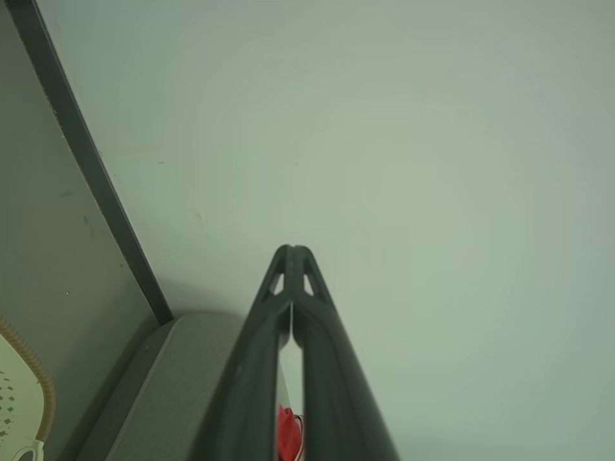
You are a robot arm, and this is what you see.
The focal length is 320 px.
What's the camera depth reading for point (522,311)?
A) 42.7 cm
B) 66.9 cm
B) 66.9 cm
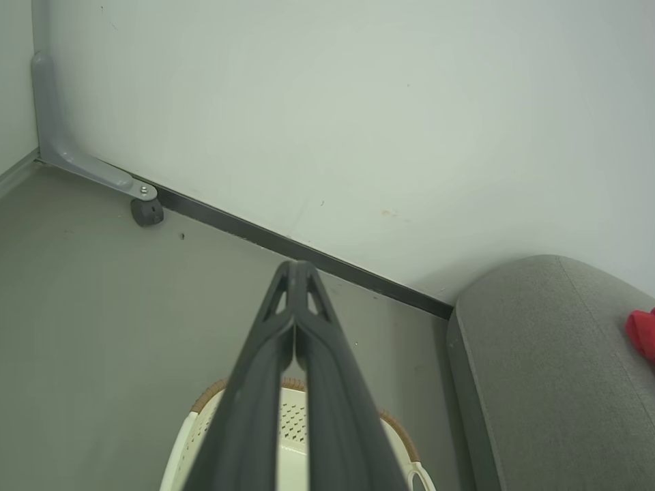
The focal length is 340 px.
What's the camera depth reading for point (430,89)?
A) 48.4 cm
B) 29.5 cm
A) 48.4 cm
